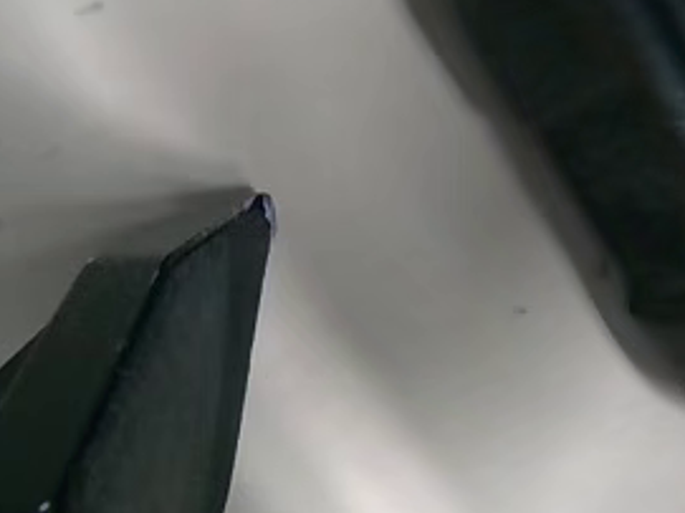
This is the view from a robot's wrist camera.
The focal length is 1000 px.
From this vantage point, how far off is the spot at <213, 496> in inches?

about 3.5 inches

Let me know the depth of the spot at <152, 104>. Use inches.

about 4.0 inches

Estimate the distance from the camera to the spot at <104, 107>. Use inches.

about 3.9 inches

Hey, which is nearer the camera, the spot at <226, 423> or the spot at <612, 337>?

the spot at <226, 423>

